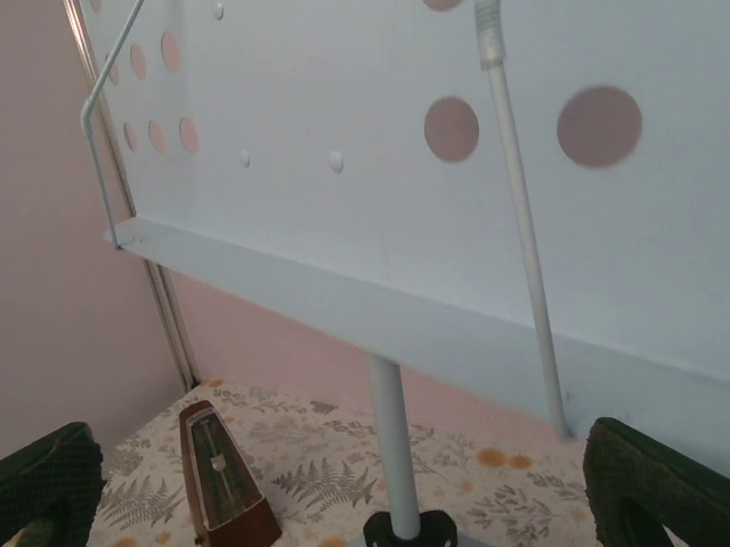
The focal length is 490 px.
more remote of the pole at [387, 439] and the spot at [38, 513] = the pole at [387, 439]
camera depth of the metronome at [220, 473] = 57 centimeters
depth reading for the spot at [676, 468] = 7 centimeters
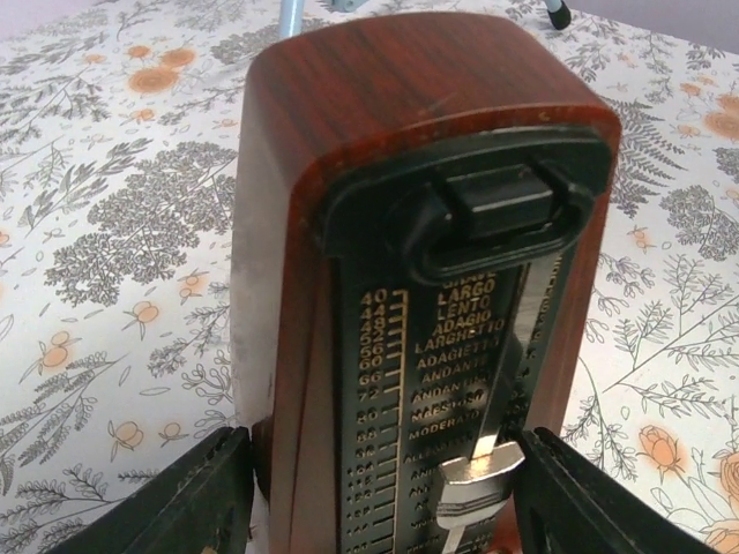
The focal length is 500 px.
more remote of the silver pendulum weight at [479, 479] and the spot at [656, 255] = the spot at [656, 255]
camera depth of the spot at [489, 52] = 6 centimeters
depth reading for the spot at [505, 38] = 7 centimeters
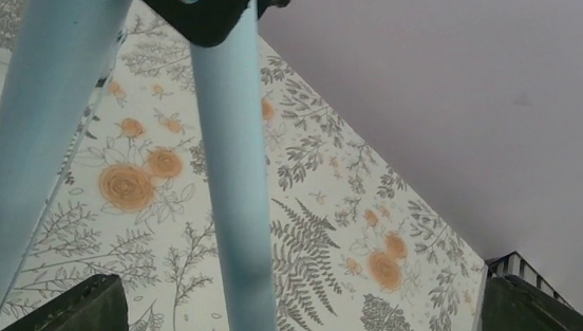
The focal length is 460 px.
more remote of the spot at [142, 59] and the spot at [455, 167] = the spot at [455, 167]
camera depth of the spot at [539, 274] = 61 centimeters
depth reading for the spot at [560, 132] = 52 centimeters
